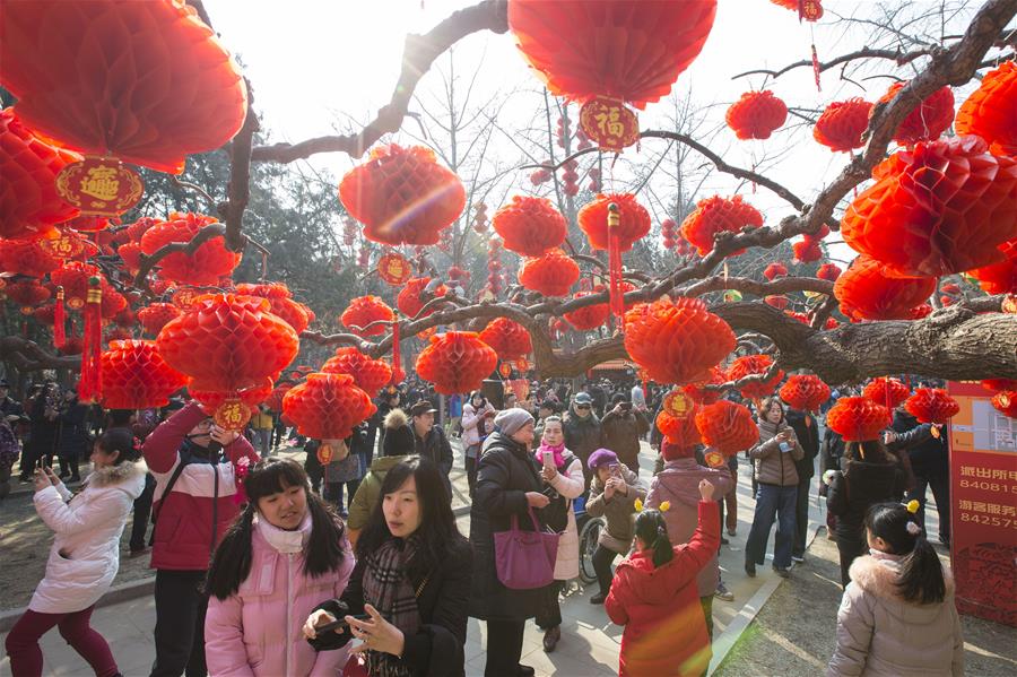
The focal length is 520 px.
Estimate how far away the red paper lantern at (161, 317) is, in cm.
455.1
